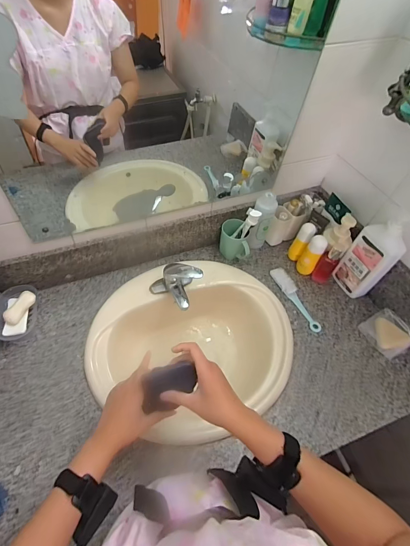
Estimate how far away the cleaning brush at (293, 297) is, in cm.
82.9
